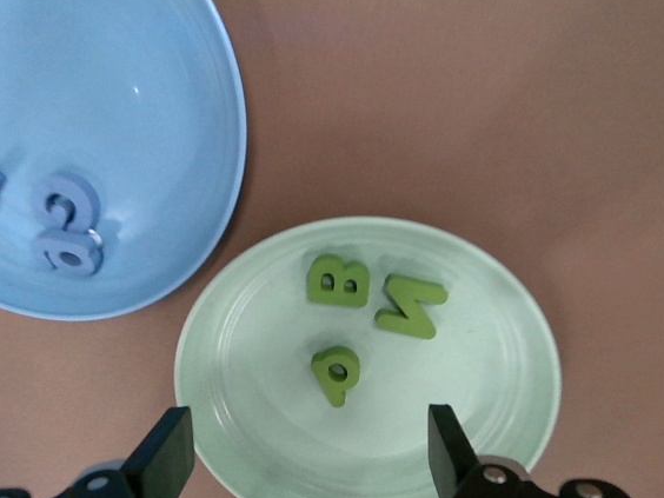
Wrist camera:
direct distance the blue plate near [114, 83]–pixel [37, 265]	11 cm
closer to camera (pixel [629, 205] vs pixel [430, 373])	pixel [629, 205]
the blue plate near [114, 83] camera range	22 cm
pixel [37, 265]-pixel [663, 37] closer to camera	pixel [663, 37]
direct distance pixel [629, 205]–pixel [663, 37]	8 cm
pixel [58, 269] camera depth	24 cm
